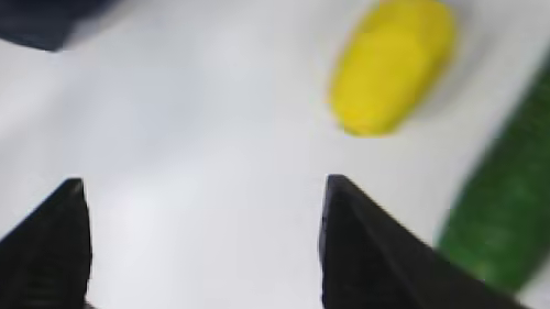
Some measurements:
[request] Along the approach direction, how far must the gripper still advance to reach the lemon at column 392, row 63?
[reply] 115 mm
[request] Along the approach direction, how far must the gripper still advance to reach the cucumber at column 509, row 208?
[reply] 74 mm
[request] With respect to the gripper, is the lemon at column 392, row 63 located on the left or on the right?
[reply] right
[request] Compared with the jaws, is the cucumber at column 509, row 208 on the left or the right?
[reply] right
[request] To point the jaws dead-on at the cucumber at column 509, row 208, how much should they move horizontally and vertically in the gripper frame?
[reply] 122 mm right, then 53 mm down
